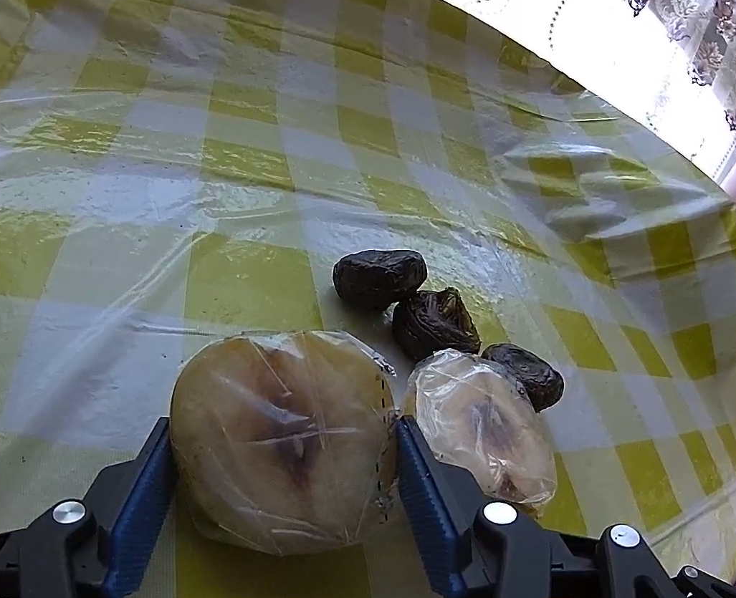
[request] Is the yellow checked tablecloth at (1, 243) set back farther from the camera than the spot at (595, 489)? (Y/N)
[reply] N.
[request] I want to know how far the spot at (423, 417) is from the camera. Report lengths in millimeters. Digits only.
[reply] 129
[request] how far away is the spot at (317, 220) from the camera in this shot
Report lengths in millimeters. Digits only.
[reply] 244
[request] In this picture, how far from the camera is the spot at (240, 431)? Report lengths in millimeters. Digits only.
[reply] 102
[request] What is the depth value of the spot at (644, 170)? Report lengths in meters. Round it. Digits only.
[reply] 0.45
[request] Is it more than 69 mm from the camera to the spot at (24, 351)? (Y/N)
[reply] Y.
